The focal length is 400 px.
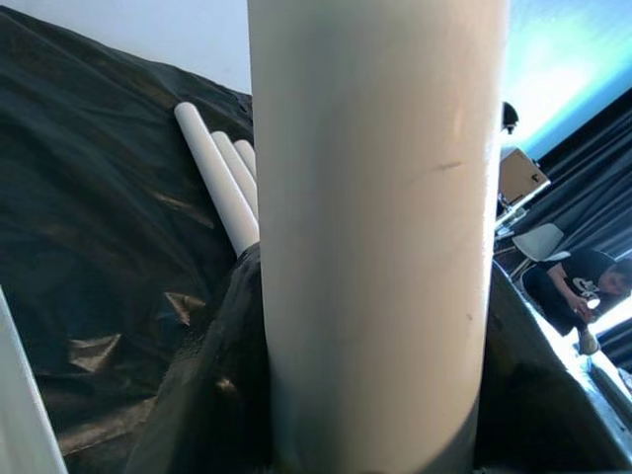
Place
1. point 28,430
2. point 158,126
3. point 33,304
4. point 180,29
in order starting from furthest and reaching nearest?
point 180,29 > point 158,126 > point 33,304 > point 28,430

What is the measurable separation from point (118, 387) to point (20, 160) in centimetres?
18.3

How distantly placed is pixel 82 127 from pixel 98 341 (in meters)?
0.214

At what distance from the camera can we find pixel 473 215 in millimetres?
56

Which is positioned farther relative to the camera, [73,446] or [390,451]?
[73,446]

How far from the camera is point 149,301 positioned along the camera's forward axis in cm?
26.5

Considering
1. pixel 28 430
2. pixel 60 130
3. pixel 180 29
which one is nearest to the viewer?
pixel 28 430

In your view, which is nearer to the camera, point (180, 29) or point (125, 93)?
point (125, 93)

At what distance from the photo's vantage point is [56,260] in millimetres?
244

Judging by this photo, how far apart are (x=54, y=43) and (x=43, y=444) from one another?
0.406 m

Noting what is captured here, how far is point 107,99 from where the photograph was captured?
0.398 meters

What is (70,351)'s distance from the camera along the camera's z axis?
21.2 cm

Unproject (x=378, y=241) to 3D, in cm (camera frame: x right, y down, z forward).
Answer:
(0.8, 0.1, 5.3)

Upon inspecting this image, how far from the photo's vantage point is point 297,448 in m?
0.060

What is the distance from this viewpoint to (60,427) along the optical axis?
185 mm

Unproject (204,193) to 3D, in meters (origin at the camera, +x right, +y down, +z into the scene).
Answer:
(-0.114, -0.044, 0.393)

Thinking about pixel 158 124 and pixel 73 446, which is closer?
pixel 73 446

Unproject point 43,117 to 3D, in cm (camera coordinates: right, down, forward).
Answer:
(-22.8, -10.0, 32.4)

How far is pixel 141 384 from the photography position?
8.79 inches

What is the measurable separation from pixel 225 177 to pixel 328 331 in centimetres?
35.9

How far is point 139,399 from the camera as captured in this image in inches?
8.56

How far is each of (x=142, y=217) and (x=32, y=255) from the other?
0.089 metres

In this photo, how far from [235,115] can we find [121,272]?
36.6 centimetres
